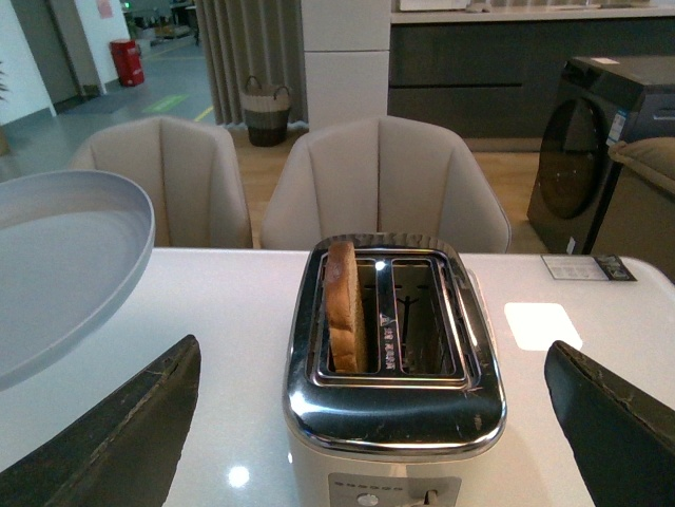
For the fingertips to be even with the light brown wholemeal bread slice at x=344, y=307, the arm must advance 175 millimeters.
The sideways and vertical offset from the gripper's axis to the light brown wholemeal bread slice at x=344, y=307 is 4 millimeters to the left and 118 millimeters down.
